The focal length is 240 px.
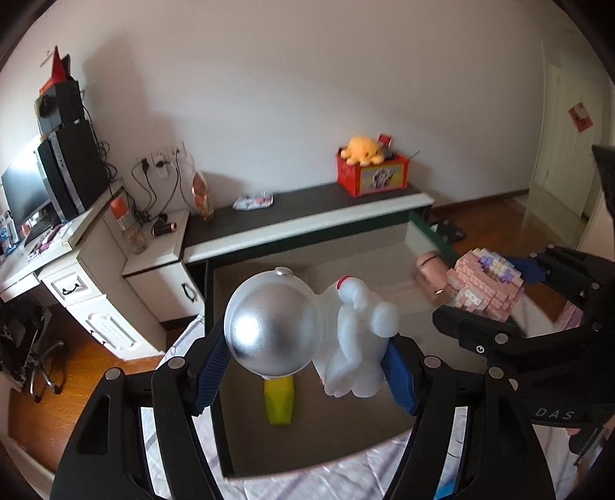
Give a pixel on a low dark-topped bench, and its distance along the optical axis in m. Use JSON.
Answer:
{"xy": [308, 208], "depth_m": 1.051}

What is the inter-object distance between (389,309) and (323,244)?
216 mm

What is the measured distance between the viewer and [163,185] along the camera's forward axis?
3.210 ft

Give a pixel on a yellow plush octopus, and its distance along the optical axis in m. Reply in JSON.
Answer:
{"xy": [363, 148], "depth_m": 0.979}

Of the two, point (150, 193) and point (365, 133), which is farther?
point (365, 133)

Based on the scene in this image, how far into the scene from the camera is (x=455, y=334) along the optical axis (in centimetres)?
10.4

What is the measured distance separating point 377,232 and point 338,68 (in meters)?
1.028

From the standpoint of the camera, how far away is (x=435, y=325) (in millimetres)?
116

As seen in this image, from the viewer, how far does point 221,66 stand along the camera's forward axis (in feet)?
2.442

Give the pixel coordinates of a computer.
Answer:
(69, 173)

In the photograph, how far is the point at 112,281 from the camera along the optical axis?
0.715 metres

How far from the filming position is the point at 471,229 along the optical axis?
1.472 metres

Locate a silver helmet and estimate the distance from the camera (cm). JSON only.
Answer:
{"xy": [308, 327], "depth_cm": 8.6}

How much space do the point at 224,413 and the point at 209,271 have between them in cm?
15.7

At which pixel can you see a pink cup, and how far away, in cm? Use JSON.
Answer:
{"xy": [432, 279], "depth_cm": 23.5}

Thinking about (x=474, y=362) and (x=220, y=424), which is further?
(x=474, y=362)

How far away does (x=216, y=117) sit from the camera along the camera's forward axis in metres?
0.890

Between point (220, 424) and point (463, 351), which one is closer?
point (220, 424)

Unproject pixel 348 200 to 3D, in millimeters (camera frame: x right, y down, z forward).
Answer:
(219, -249, 1084)

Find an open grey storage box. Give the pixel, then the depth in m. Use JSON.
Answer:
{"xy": [346, 429], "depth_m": 0.160}

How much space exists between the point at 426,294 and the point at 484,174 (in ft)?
6.790

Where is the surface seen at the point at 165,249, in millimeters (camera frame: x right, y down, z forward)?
(-566, -17, 868)

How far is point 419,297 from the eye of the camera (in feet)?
0.855
